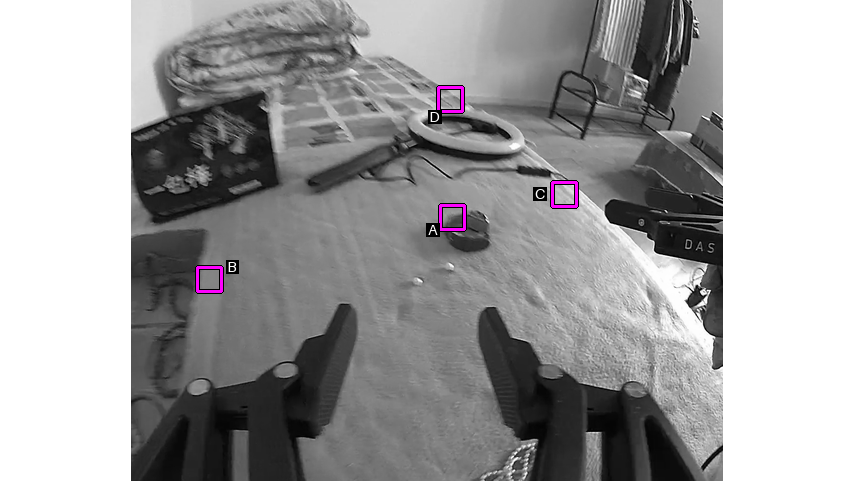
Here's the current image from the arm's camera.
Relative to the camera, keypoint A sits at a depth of 39 cm.
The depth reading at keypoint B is 24 cm.
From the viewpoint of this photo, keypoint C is 50 cm away.
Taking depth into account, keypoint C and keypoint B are 54 cm apart.
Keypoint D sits 86 cm from the camera.
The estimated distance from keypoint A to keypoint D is 63 cm.
